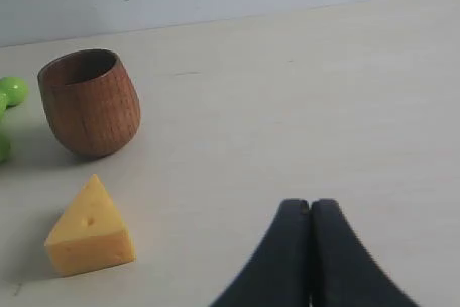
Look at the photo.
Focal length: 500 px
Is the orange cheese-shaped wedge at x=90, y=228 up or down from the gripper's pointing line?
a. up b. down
b

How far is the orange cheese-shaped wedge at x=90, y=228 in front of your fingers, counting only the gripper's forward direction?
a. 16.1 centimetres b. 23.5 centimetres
a

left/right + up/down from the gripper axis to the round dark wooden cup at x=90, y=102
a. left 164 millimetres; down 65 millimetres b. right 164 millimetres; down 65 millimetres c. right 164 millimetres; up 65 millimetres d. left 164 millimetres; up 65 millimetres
a

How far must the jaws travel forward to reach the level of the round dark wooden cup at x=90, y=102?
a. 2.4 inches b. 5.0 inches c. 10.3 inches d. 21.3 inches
c

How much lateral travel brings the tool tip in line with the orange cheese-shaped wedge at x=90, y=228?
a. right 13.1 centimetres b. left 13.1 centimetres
b

